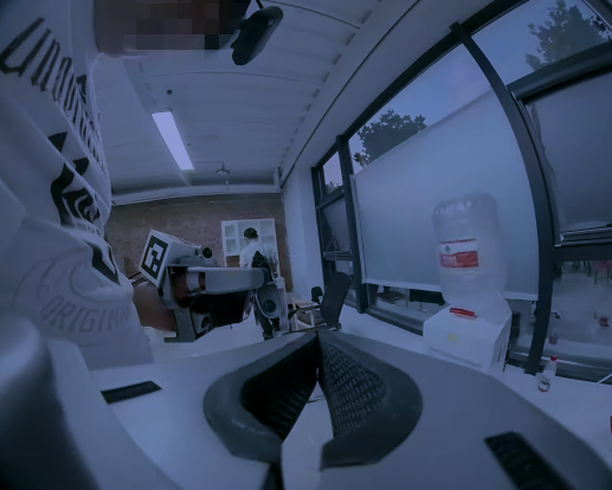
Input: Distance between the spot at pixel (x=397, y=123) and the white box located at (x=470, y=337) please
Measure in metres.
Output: 1.69 m
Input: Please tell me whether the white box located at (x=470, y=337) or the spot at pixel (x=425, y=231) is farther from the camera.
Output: the spot at pixel (x=425, y=231)
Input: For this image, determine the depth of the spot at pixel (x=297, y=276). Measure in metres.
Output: 3.31 m
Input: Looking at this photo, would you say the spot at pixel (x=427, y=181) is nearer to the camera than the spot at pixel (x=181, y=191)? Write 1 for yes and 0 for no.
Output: 1
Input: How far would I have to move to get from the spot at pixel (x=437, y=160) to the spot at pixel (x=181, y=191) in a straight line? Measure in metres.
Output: 3.83 m
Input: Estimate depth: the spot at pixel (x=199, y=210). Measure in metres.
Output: 3.22 m
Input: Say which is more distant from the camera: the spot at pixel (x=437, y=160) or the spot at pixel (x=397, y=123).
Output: the spot at pixel (x=397, y=123)
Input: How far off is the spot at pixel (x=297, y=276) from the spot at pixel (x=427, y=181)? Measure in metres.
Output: 2.65 m
